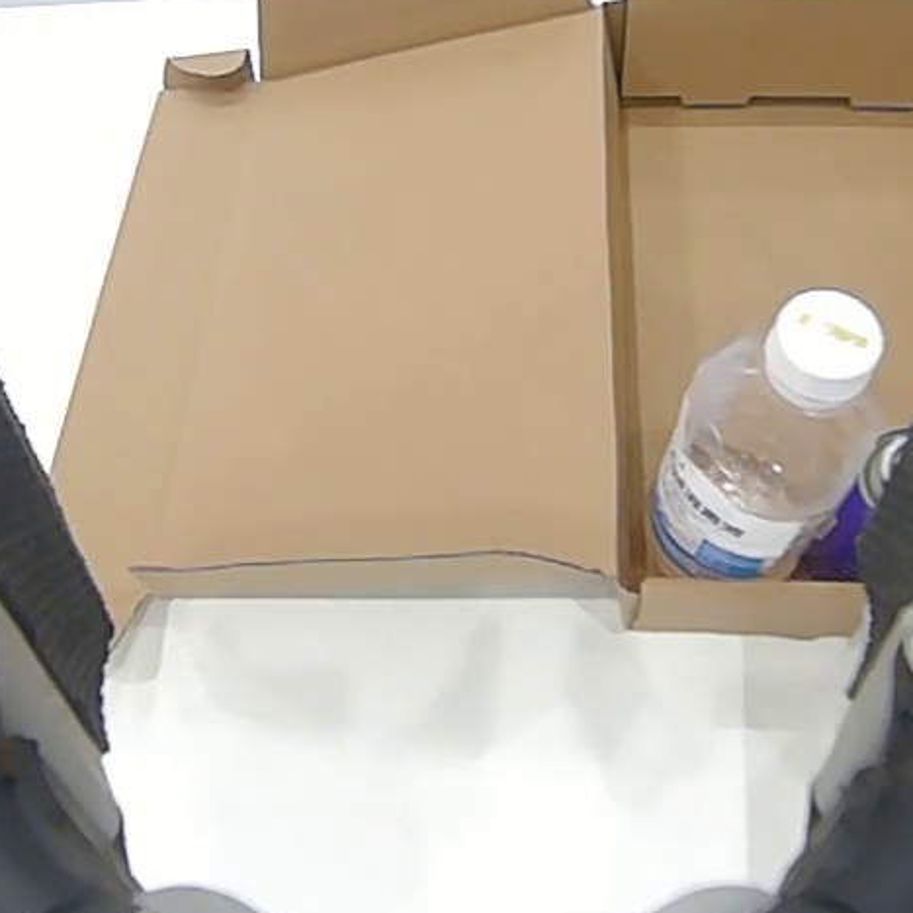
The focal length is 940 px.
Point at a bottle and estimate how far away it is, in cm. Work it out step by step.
Position in the image: (775, 431)
Edge pixels: (691, 386), (848, 485)
Span in pixels = √((848 − 691)² + (485 − 386)²) = 186 px
True span ≈ 5.9 cm
Distance from the camera = focal length × true span / span in pixels = 940 × 5.9 / 186 = 29.8 cm
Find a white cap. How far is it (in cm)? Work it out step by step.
Position in the image: (827, 337)
Edge pixels: (795, 404), (850, 295)
Span in pixels = √((850 − 795)² + (404 − 295)²) = 122 px
True span ≈ 3.5 cm
Distance from the camera = focal length × true span / span in pixels = 940 × 3.5 / 122 = 27.0 cm
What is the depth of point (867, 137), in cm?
51.8
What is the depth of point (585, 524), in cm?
36.1
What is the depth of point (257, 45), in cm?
57.7
